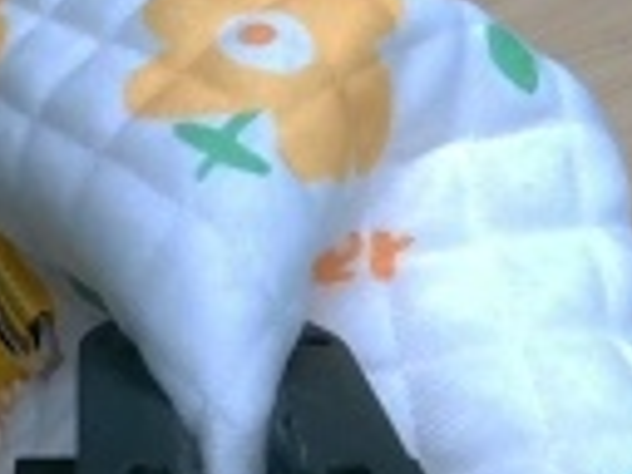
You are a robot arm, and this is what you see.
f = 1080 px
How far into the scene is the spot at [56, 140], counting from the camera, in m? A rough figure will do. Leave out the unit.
0.09
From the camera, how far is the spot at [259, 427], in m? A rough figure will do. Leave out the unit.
0.09
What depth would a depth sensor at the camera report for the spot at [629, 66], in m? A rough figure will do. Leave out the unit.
0.46
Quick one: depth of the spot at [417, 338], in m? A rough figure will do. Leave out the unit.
0.10
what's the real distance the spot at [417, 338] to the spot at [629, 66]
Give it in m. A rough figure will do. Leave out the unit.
0.38
